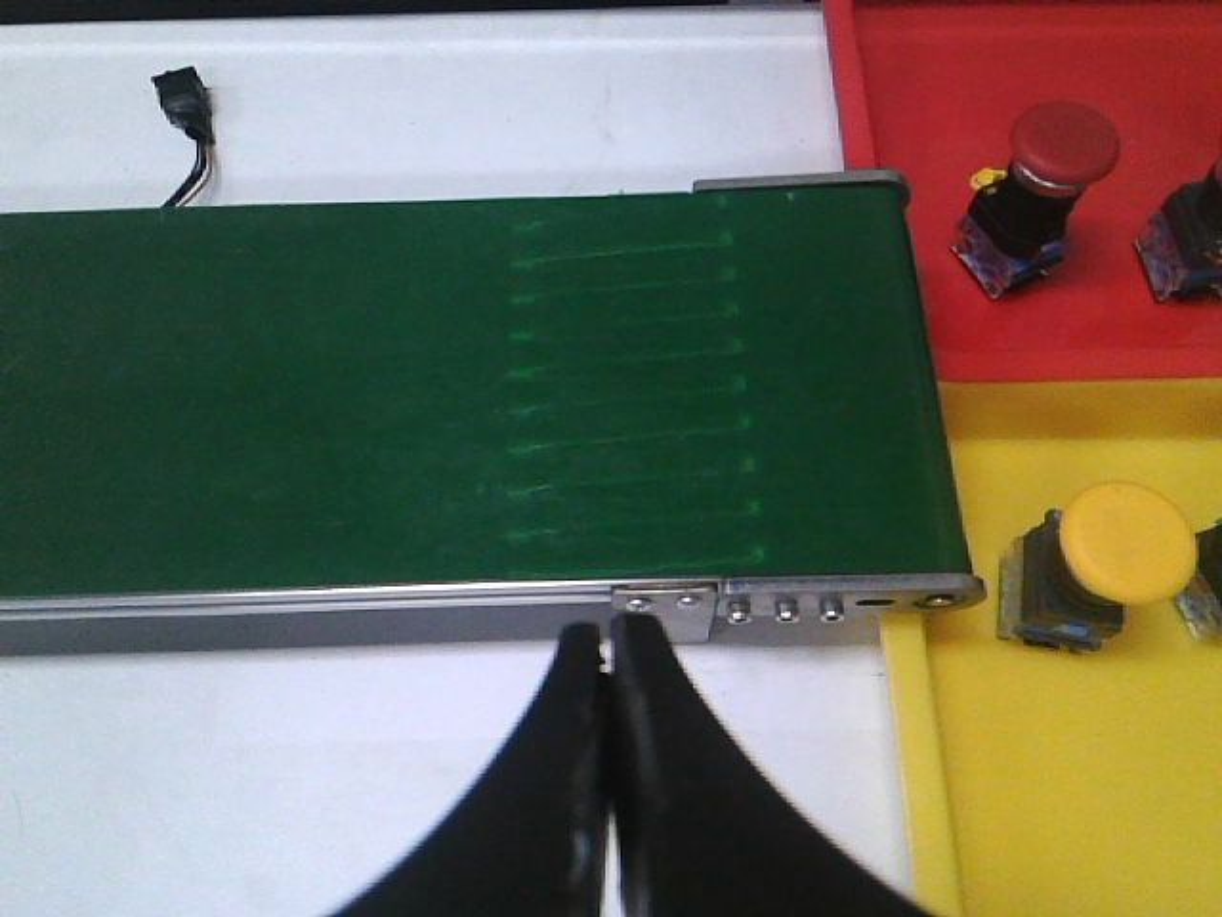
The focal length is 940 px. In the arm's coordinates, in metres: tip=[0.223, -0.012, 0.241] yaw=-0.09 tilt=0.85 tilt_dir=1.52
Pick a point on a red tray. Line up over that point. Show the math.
Red tray: pixel (936, 77)
Going straight down, the gripper lands at: (664, 848)
Gap right in the image ≈ 0.146 m
Gap up in the image ≈ 0.341 m
Image right, in the arm's axes = (cos(yaw), sin(yaw)) = (cos(-0.09), sin(-0.09)) = (0.996, -0.090)
Image up, in the arm's axes = (-sin(yaw), cos(yaw)) = (0.090, 0.996)
Move = gap right · image right + gap up · image up = 0.146 · (0.996, -0.090) + 0.341 · (0.090, 0.996) = (0.176, 0.326) m
New position = tip + move = (0.223, -0.012) + (0.176, 0.326) = (0.399, 0.314) m
Distance to move = √(0.176² + 0.326²) = 0.370 m
Lined up before moving (within 0.02 m)? 0.370 ≥ 0.02, so no
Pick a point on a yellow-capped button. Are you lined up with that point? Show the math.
Yellow-capped button: pixel (1127, 539)
Going straight down, the gripper lands at: (664, 848)
Gap right in the image ≈ 0.141 m
Gap up in the image ≈ 0.076 m
Image right, in the arm's axes = (cos(yaw), sin(yaw)) = (cos(-0.09), sin(-0.09)) = (0.996, -0.090)
Image up, in the arm's axes = (-sin(yaw), cos(yaw)) = (0.090, 0.996)
Move = gap right · image right + gap up · image up = 0.141 · (0.996, -0.090) + 0.076 · (0.090, 0.996) = (0.147, 0.063) m
New position = tip + move = (0.223, -0.012) + (0.147, 0.063) = (0.370, 0.051) m
Distance to move = √(0.147² + 0.063²) = 0.160 m
Lined up (within 0.02 m)? 0.160 ≥ 0.02, so no
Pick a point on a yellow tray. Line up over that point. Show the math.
Yellow tray: pixel (1062, 772)
Going straight down, the gripper lands at: (664, 848)
Gap right in the image ≈ 0.136 m
Gap up in the image ≈ 0.022 m
Image right, in the arm's axes = (cos(yaw), sin(yaw)) = (cos(-0.09), sin(-0.09)) = (0.996, -0.090)
Image up, in the arm's axes = (-sin(yaw), cos(yaw)) = (0.090, 0.996)
Move = gap right · image right + gap up · image up = 0.136 · (0.996, -0.090) + 0.022 · (0.090, 0.996) = (0.137, 0.010) m
New position = tip + move = (0.223, -0.012) + (0.137, 0.010) = (0.360, -0.002) m
Distance to move = √(0.137² + 0.010²) = 0.137 m
Lined up before moving (within 0.02 m)? 0.137 ≥ 0.02, so no
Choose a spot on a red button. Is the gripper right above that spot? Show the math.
Red button: pixel (1062, 142)
Going straight down, the gripper lands at: (664, 848)
Gap right in the image ≈ 0.154 m
Gap up in the image ≈ 0.226 m
Image right, in the arm's axes = (cos(yaw), sin(yaw)) = (cos(-0.09), sin(-0.09)) = (0.996, -0.090)
Image up, in the arm's axes = (-sin(yaw), cos(yaw)) = (0.090, 0.996)
Move = gap right · image right + gap up · image up = 0.154 · (0.996, -0.090) + 0.226 · (0.090, 0.996) = (0.174, 0.211) m
New position = tip + move = (0.223, -0.012) + (0.174, 0.211) = (0.397, 0.199) m
Distance to move = √(0.174² + 0.211²) = 0.273 m
Lined up (within 0.02 m)? 0.273 ≥ 0.02, so no
